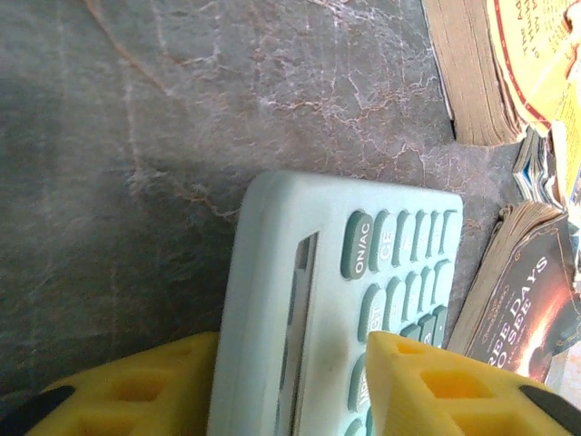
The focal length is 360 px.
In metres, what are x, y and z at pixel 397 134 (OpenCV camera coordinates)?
(0.040, -0.031, 0.138)

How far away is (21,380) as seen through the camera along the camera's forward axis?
68 mm

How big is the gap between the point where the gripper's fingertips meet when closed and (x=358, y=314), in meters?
0.019

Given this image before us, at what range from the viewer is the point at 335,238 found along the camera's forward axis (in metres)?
0.080

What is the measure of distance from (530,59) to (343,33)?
0.305 feet

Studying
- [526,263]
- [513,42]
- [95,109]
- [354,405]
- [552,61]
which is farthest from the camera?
[526,263]

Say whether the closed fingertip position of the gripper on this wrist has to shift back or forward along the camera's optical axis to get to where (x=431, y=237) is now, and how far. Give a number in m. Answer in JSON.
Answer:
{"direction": "forward", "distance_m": 0.037}

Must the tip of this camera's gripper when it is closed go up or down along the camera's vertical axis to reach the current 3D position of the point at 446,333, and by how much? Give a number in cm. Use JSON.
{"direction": "down", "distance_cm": 3.3}

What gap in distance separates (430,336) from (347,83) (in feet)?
0.336

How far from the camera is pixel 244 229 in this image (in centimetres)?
6.4

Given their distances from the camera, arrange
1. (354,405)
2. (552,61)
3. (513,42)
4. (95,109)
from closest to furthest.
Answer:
(95,109) → (354,405) → (513,42) → (552,61)

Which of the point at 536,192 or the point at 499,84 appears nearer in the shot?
the point at 499,84

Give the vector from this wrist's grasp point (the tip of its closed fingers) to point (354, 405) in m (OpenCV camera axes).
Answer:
(0.017, 0.020, 0.010)

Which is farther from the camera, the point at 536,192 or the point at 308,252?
the point at 536,192

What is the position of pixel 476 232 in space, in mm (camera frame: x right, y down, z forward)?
(106, 10, 206)

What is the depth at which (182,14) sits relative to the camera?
0.077m

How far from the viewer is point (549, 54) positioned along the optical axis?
0.159 meters

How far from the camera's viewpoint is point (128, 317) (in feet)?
0.263

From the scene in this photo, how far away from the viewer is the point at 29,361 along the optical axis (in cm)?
6.9

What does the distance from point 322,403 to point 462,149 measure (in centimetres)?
14.2

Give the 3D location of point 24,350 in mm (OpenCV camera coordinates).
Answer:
(-52, 26, 68)

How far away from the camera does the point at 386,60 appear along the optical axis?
0.415 feet

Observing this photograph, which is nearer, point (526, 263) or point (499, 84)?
point (499, 84)

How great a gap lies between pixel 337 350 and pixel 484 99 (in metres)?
0.122

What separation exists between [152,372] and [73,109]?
0.176ft

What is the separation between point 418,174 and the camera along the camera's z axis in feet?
0.503

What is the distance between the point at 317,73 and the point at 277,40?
0.017 meters
